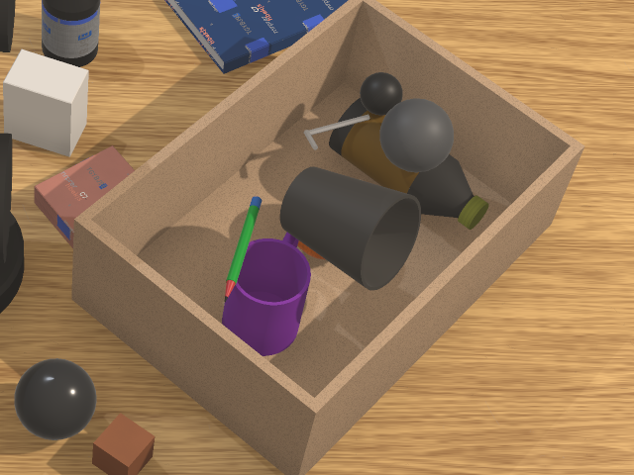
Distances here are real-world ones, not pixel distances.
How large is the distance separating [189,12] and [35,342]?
1.327ft

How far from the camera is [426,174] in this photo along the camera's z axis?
4.913 feet

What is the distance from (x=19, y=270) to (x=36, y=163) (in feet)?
0.473

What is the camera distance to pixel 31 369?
4.354ft

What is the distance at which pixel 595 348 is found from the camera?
1.484 meters

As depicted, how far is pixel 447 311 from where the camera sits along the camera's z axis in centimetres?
142.3

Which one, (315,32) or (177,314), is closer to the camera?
(177,314)

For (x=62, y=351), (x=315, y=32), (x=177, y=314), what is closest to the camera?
(x=177, y=314)

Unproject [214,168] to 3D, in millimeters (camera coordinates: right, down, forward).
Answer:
(-93, -63, 1491)

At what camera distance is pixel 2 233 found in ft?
4.303

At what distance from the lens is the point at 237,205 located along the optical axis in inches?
59.76

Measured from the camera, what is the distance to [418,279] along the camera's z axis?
1.497 meters

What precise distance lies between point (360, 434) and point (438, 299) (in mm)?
137

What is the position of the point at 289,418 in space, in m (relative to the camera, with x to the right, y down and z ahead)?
(-0.022, 0.144, 1.299)

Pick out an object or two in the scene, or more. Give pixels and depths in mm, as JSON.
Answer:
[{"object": "bottle", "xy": [429, 186], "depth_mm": 1496}, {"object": "ball", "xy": [54, 399], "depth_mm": 1306}]

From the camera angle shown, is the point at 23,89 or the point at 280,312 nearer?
the point at 280,312

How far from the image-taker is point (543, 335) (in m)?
1.484

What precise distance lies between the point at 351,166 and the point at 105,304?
29.8 cm
